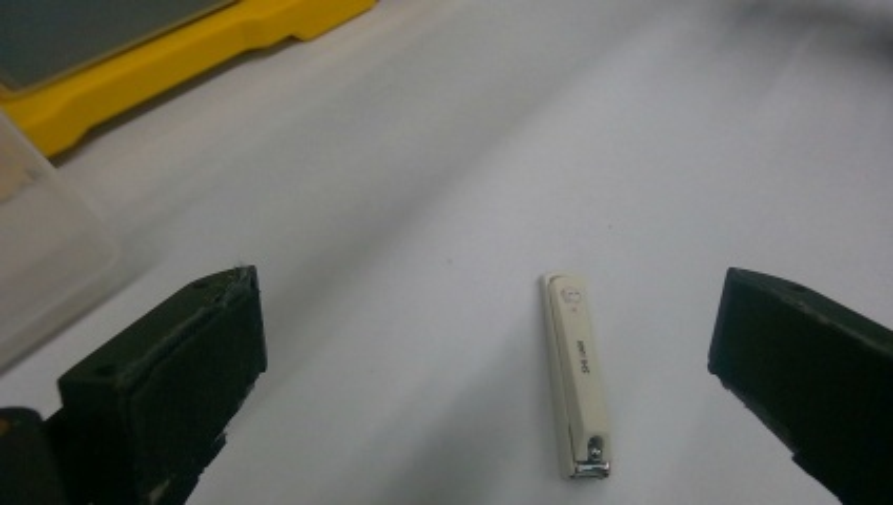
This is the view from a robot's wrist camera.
Question: Please work out how wide the nail clipper at x=573, y=379 is. Roughly is fine.
Answer: 16 millimeters.

Question: The drawer at x=43, y=261 — depth? Roughly is fine.
Answer: 160 millimeters.

Question: What's the depth to the nail clipper at x=573, y=379? Roughly is fine.
Answer: 146 millimeters.

Question: How much does the nail clipper at x=573, y=379 measure along its longest side? Roughly is fine.
Answer: 70 millimeters.

